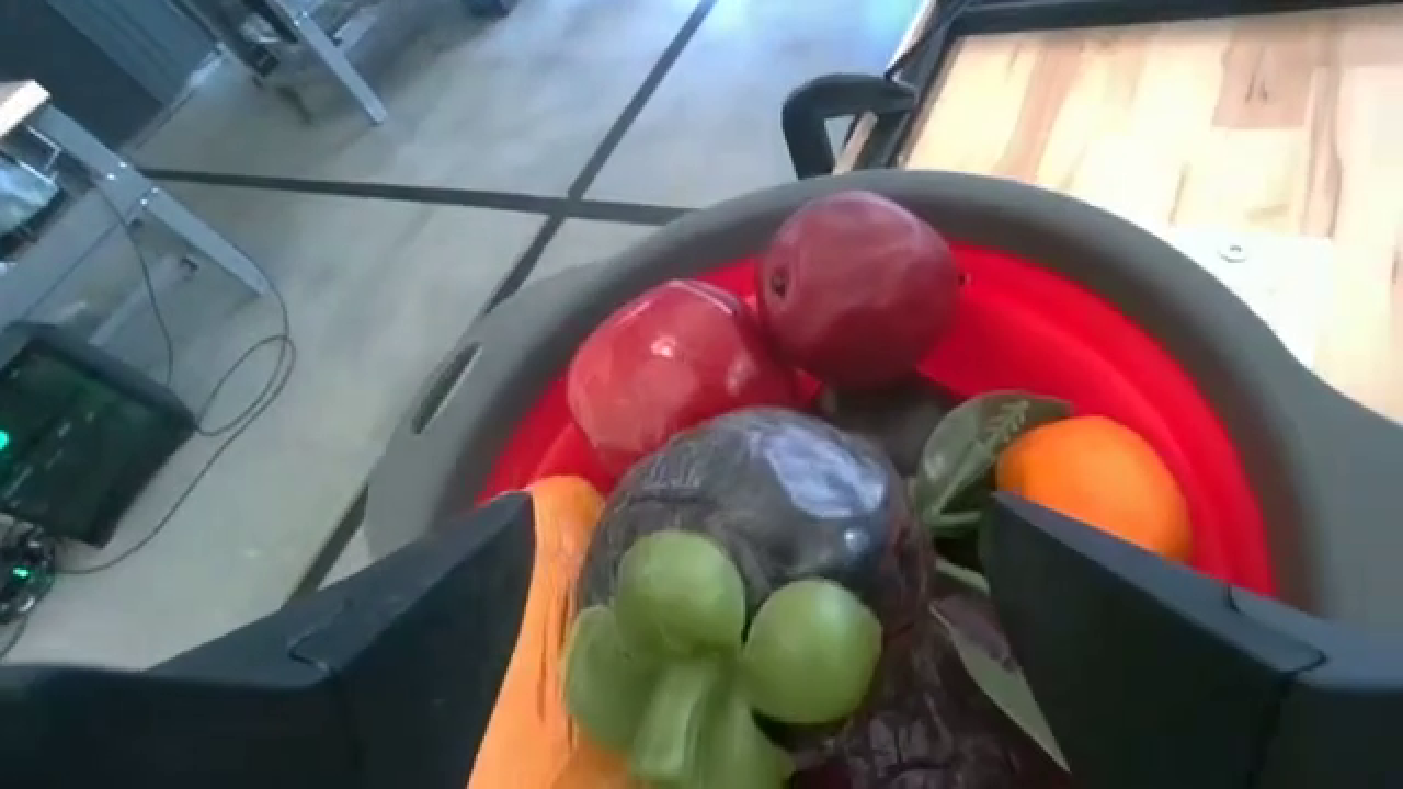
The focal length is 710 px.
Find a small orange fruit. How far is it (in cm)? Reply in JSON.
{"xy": [1079, 467], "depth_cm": 12.9}
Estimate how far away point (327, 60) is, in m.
2.636
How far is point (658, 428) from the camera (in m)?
0.155
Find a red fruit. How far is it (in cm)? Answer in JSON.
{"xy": [860, 277], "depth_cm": 14.6}
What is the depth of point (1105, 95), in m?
0.452
